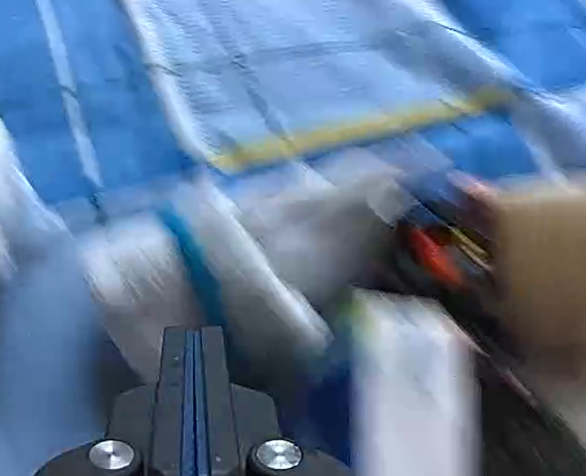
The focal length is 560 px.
**Roughly how far is pixel <220, 287> from pixel <103, 177> in the actual scene? A rough figure will do.**
3 inches

**Roughly how far is the white glove at <220, 261> from pixel <49, 388> in the actual scene? A rough figure will do.**
3 inches

**Roughly how far is pixel <3, 385> from pixel <244, 175> in the actual scene? A rough figure will do.**
5 inches

**Roughly how far is pixel <310, 235> from pixel <262, 280> in the actual scene? A rough figure will do.**
1 inch

